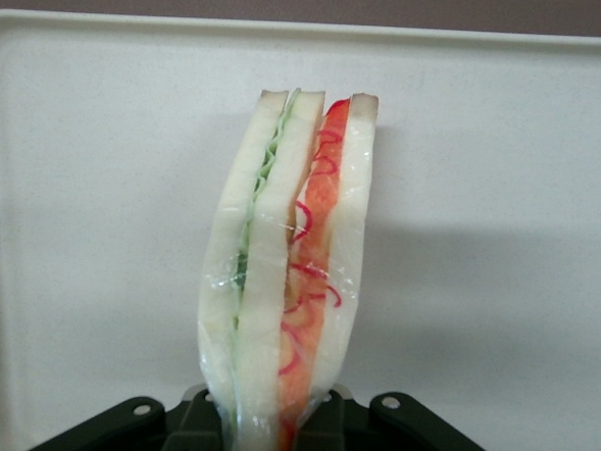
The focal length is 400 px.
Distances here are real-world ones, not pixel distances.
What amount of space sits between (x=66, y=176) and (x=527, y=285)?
0.250 metres

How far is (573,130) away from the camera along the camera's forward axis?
0.625 ft

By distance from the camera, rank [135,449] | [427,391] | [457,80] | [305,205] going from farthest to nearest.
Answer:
[427,391], [457,80], [305,205], [135,449]

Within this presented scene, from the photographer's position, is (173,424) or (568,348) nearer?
(173,424)

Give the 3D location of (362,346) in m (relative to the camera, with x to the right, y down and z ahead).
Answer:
(0.034, 0.066, 0.214)

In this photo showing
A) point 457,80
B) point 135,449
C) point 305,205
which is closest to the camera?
point 135,449

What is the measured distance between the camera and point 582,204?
7.68 inches

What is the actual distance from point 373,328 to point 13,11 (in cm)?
24.4

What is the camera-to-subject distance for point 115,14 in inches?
7.83

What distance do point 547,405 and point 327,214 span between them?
0.184 meters

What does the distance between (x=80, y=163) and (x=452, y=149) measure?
0.193 m

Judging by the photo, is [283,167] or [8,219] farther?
[8,219]

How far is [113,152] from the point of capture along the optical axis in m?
0.208

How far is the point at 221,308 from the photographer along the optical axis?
0.393 feet

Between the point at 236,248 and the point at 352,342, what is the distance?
116 mm

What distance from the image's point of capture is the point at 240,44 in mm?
195

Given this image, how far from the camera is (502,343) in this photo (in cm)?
20.9

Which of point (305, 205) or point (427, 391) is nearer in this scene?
point (305, 205)

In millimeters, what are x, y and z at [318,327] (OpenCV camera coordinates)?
(5, 31, 118)

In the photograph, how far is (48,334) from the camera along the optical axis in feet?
0.749

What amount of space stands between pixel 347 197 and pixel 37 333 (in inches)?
8.22

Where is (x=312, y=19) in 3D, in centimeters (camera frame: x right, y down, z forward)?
(0.6, -9.9, 19.2)

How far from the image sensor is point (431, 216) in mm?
201
